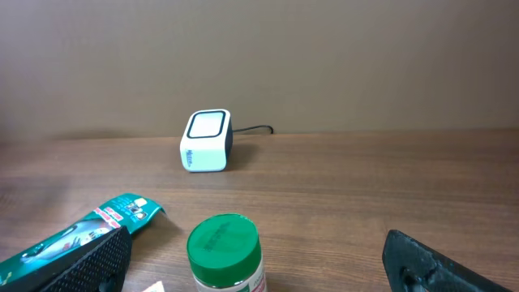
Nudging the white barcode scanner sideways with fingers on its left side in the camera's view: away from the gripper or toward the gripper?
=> Toward the gripper
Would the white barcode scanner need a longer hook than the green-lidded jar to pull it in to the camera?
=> Yes
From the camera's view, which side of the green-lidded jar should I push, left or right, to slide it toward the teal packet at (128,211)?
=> Right
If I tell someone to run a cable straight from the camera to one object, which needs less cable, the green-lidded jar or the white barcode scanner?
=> The green-lidded jar
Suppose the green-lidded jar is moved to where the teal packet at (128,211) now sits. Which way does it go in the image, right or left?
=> Left
